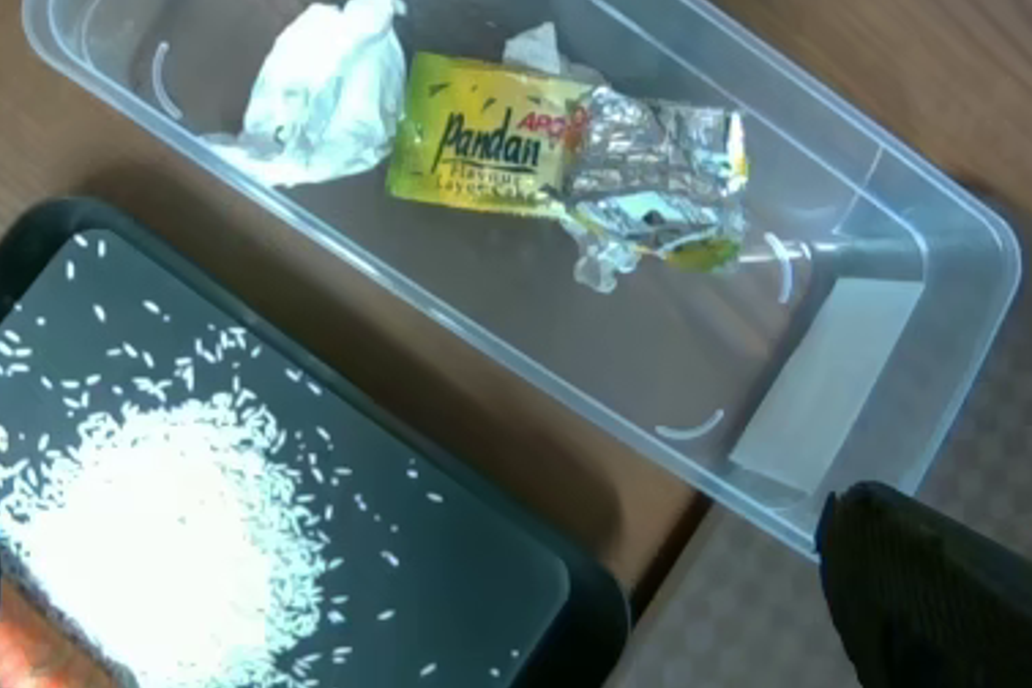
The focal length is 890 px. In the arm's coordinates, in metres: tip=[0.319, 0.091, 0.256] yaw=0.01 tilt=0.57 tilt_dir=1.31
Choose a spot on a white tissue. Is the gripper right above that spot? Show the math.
White tissue: at (326, 94)
Spot straight below the gripper: (288, 362)
Gap right in the image ≈ 0.010 m
Gap up in the image ≈ 0.100 m
Image right, in the arm's axes = (cos(yaw), sin(yaw)) = (cos(0.01), sin(0.01)) = (1.000, 0.010)
Image up, in the arm's axes = (-sin(yaw), cos(yaw)) = (-0.010, 1.000)
Move = gap right * image right + gap up * image up = 0.010 * (1.000, 0.010) + 0.100 * (-0.010, 1.000) = (0.009, 0.100) m
Target = tip + move = (0.319, 0.091) + (0.009, 0.100) = (0.328, 0.191) m
Distance to move = sqrt(0.009^2 + 0.100^2) = 0.100 m
Lined up (within 0.02 m)? 0.100 >= 0.02, so no
